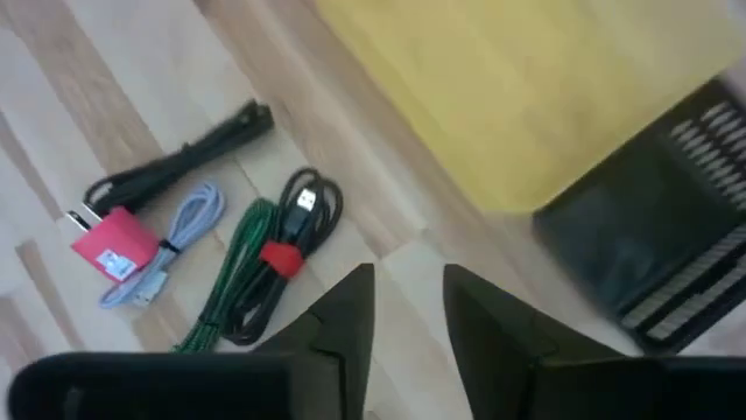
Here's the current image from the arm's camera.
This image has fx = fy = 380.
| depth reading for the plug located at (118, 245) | 25 cm |
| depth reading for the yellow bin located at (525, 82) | 30 cm |
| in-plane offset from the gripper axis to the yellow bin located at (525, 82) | right: 11 cm, up: 5 cm |
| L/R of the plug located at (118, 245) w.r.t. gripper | left |
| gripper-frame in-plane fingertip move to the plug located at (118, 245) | left: 18 cm, down: 5 cm |
